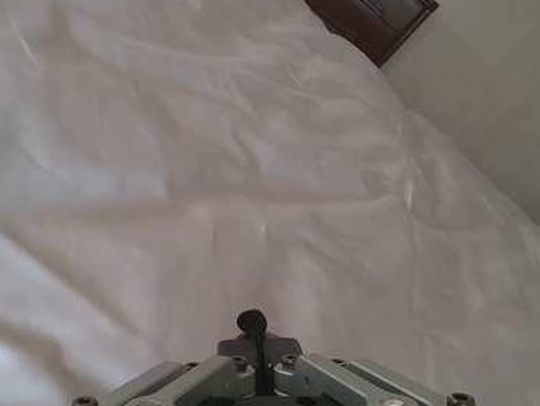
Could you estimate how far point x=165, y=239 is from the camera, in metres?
0.313 m
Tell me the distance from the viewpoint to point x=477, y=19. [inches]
127.6 in
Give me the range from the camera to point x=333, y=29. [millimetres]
2951 mm
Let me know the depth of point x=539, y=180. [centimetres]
351.0 cm
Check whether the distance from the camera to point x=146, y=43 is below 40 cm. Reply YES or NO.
NO
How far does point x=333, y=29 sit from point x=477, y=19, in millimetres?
881 mm
